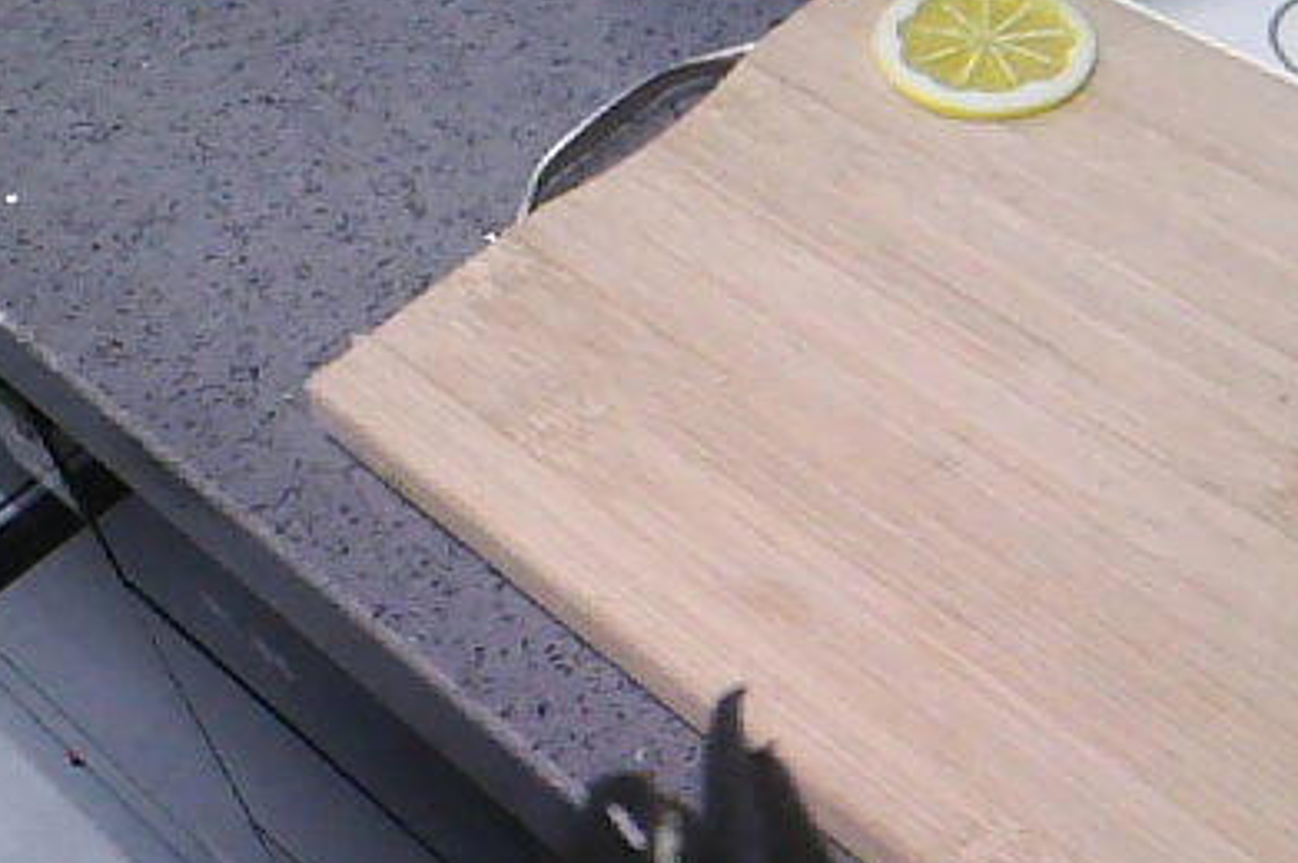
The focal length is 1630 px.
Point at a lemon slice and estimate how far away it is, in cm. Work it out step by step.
Position in the image: (974, 44)
Opposite edges: (874, 46), (1093, 46)
Span in the image = 1093 - 874 = 219 px
Physical span ≈ 5.8 cm
Distance = focal length × physical span / span in the image = 1630 × 5.8 / 219 = 43.2 cm
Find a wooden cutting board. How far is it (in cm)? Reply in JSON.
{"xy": [1193, 502], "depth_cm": 34.7}
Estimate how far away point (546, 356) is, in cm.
37.8
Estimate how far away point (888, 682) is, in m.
0.32
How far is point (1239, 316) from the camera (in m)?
0.38
